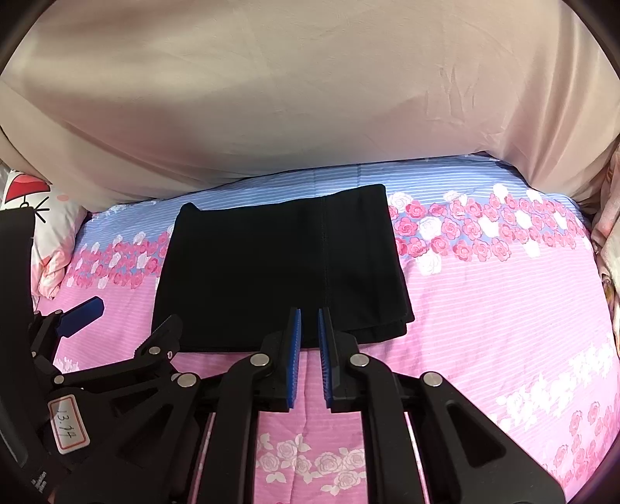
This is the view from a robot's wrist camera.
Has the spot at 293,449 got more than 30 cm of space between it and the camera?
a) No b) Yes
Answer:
a
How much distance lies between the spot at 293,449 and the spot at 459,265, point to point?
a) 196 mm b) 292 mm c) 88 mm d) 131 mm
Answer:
b
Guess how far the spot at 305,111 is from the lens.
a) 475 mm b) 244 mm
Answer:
b
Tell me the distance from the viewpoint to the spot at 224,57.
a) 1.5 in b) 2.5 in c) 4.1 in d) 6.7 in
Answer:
d
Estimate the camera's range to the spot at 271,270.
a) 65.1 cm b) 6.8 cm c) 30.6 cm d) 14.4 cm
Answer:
c
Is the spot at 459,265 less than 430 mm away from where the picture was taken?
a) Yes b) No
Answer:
a
